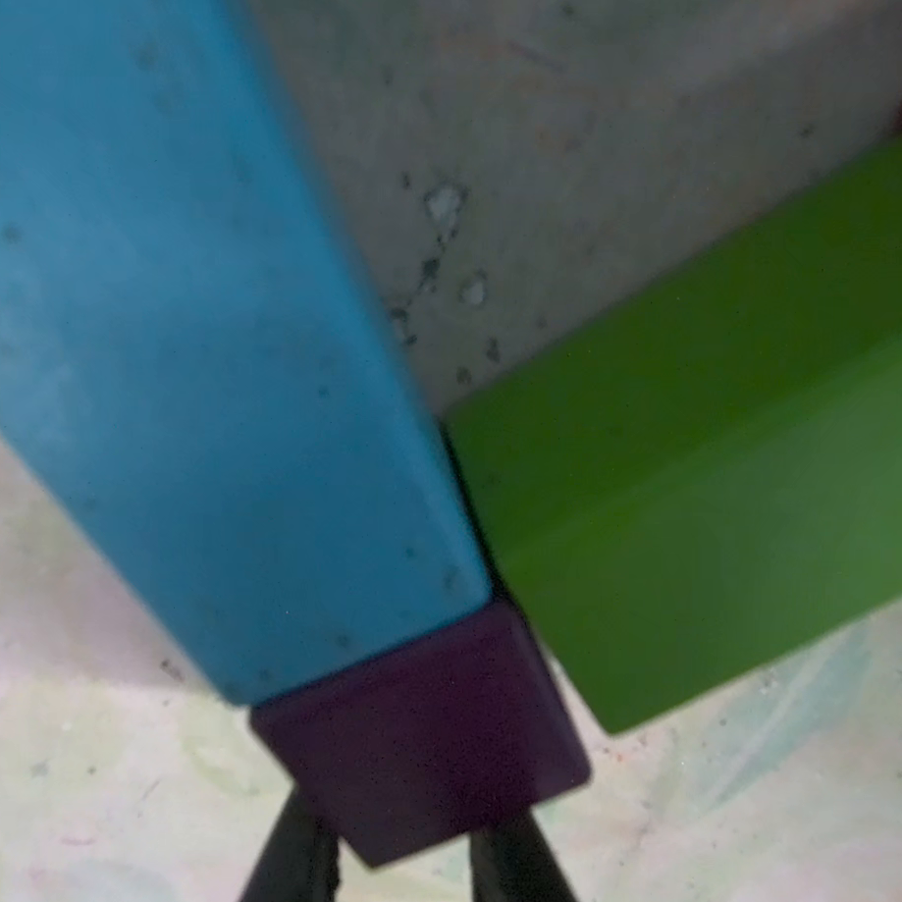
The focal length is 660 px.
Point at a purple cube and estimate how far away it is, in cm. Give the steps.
Location: (420, 744)
Endpoints: (305, 797), (555, 685)
Span in pixels = √((555 - 305)² + (797 - 685)²) = 274 px
Real span ≈ 2.9 cm
Depth = focal length · real span / span in pixels = 660 · 2.9 / 274 = 7.0 cm
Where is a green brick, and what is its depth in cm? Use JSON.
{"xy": [898, 376], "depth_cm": 5.7}
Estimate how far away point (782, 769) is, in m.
0.130
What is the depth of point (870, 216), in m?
0.068
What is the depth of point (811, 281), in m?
0.066
